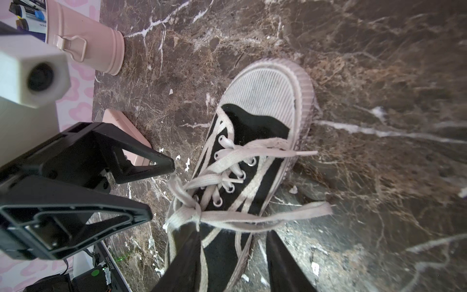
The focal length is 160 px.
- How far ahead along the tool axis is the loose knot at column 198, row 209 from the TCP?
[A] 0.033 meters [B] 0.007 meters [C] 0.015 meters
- A
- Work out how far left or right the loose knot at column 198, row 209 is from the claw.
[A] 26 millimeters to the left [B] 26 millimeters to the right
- A
